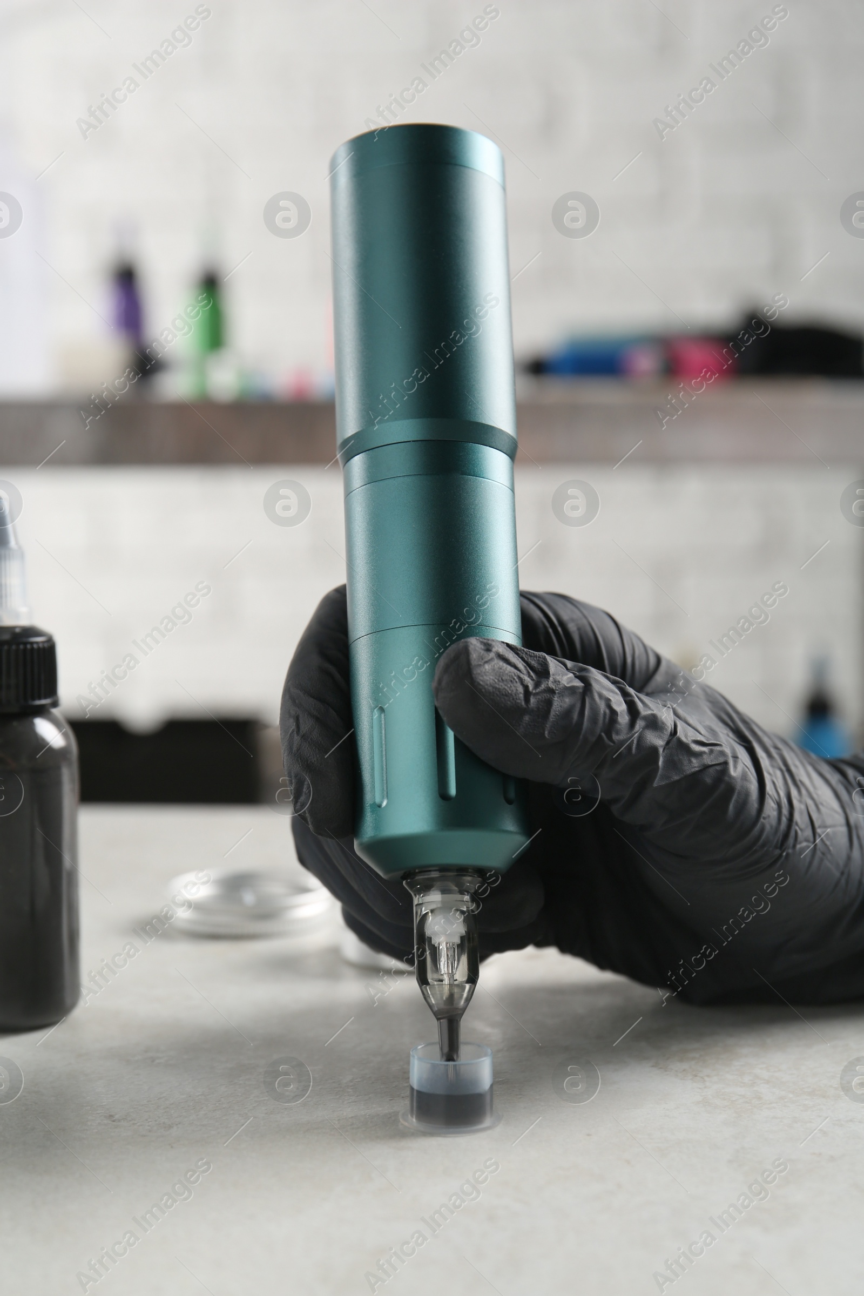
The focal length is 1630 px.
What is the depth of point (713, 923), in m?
0.347
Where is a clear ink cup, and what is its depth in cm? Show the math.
Pixel: (450, 1092)
Endpoints: (410, 1128), (491, 1051)
Span in pixels = sqrt((491 - 410)**2 + (1128 - 1051)**2) = 112 px
True span ~ 2.0 cm
Depth = focal length * true span / span in pixels = 1630 * 2.0 / 112 = 29.1 cm
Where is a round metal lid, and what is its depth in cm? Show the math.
Pixel: (251, 904)
Endpoints: (170, 893), (332, 904)
Span in pixels = sqrt((332 - 170)**2 + (904 - 893)**2) = 162 px
True span ~ 4.3 cm
Depth = focal length * true span / span in pixels = 1630 * 4.3 / 162 = 43.3 cm
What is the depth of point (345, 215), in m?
0.300
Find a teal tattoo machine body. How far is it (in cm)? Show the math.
Pixel: (427, 513)
Endpoints: (414, 131), (447, 1058)
Span in pixels = sqrt((447 - 414)**2 + (1058 - 131)**2) = 928 px
True span ~ 16.6 cm
Depth = focal length * true span / span in pixels = 1630 * 16.6 / 928 = 29.2 cm
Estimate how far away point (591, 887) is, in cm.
36.0
